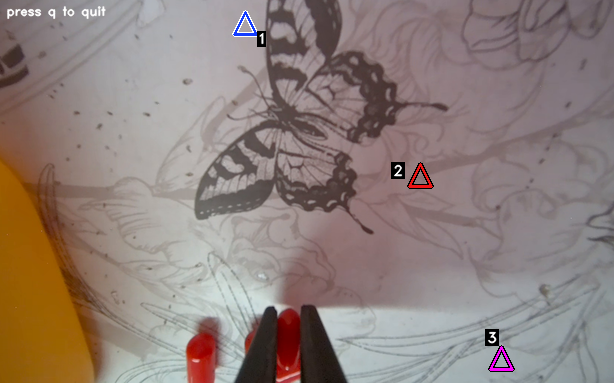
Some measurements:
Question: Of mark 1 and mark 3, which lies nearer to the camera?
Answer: mark 1

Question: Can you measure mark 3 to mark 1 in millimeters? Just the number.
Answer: 151

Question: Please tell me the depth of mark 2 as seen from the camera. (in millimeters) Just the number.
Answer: 89

